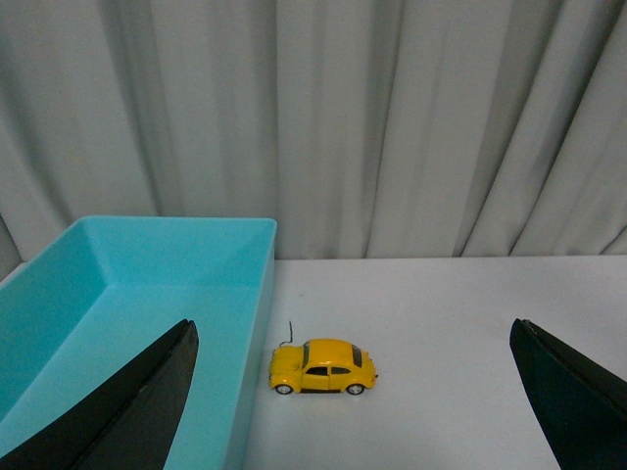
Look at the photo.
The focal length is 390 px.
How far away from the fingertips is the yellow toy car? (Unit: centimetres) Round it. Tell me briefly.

Something like 28 cm.

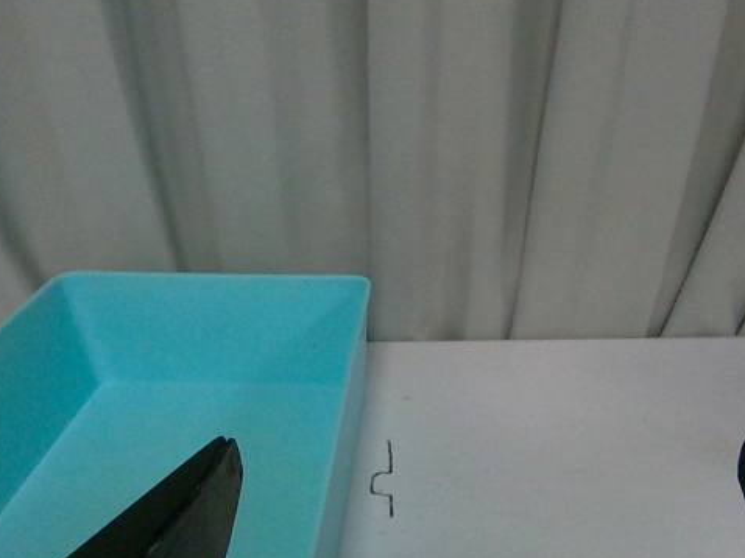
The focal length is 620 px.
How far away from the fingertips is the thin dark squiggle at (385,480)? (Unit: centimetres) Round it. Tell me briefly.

Something like 34 cm.

